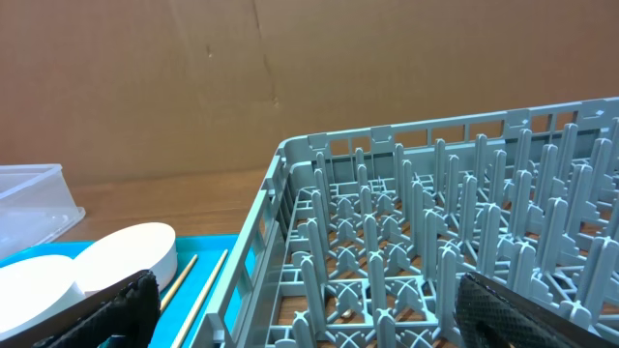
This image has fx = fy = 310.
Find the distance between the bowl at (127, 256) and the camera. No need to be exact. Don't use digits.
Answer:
thirty-seven centimetres
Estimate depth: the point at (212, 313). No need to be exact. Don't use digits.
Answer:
twenty centimetres
